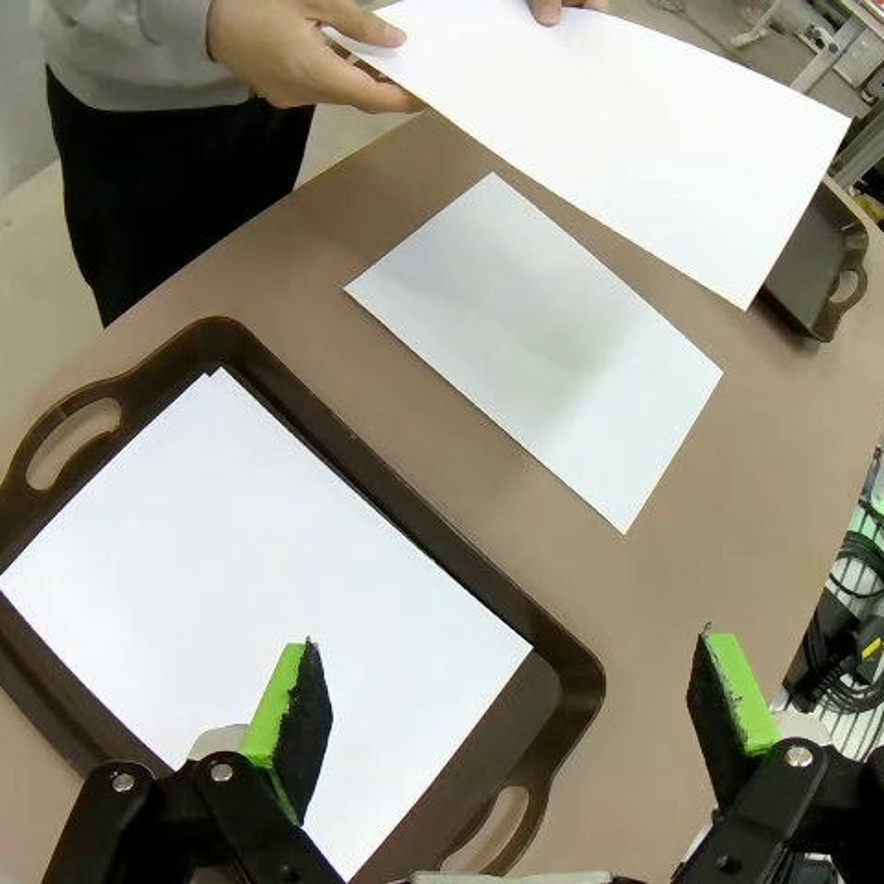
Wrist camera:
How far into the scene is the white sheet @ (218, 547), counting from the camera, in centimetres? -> It's roughly 40.2 centimetres from the lens.
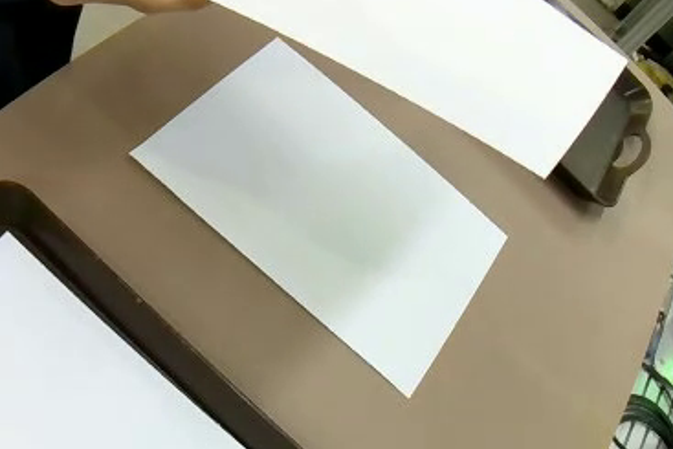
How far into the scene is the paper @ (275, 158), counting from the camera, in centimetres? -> It's roughly 55.1 centimetres from the lens.
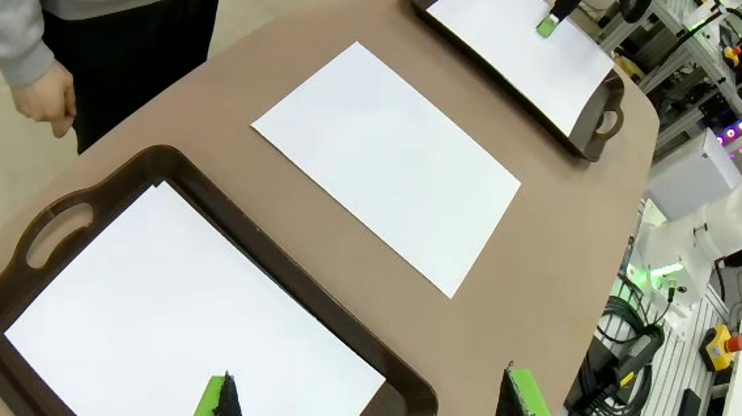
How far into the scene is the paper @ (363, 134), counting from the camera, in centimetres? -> It's roughly 55.2 centimetres from the lens.
